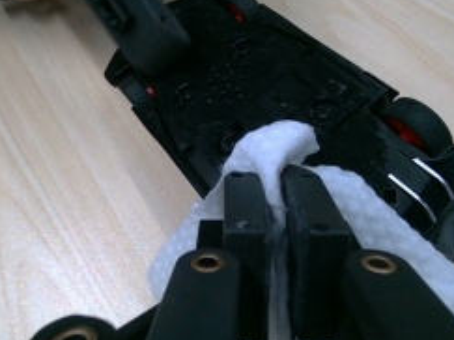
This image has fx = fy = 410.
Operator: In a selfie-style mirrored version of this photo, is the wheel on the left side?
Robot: yes
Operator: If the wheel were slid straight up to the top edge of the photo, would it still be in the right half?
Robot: yes
